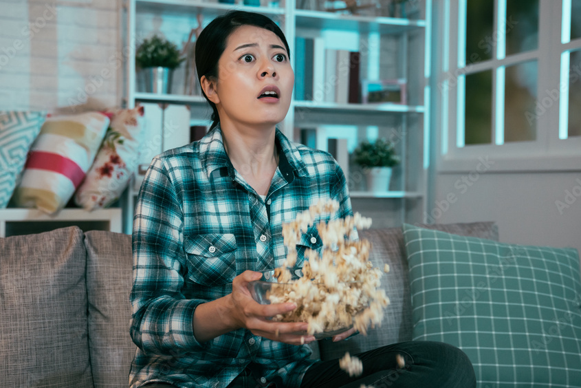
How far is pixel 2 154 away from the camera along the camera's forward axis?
7.24 feet

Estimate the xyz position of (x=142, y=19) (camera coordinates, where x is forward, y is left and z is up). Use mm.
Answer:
(3038, 779, 919)

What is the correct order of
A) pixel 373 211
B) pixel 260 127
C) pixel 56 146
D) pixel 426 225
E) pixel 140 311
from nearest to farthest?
pixel 140 311
pixel 260 127
pixel 426 225
pixel 56 146
pixel 373 211

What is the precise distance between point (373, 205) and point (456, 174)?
0.60 metres

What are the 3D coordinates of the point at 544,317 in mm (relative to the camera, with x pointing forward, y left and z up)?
(1514, -661, -321)

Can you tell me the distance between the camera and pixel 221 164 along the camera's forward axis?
133cm

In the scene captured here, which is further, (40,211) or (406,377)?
(40,211)

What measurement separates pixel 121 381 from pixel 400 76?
2.68 m

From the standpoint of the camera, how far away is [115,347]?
4.67ft

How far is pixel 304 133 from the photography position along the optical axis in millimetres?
3176

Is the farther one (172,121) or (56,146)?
(172,121)

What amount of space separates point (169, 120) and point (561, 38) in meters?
1.80

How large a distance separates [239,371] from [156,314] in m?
0.23

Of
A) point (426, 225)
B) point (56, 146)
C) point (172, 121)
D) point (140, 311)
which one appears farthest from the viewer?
point (172, 121)

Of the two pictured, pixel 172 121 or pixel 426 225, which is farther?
pixel 172 121

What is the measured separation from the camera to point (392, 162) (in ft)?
10.7

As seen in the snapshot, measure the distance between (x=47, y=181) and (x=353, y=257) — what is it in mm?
1709

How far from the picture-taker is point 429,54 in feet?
10.9

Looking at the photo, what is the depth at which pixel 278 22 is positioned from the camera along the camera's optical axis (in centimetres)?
313

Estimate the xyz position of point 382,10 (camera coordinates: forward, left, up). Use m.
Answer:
(3.49, -0.56, 1.11)

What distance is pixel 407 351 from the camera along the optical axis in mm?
1139

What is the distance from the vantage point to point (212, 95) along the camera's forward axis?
1.48 metres

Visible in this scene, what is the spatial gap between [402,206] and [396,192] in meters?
0.27
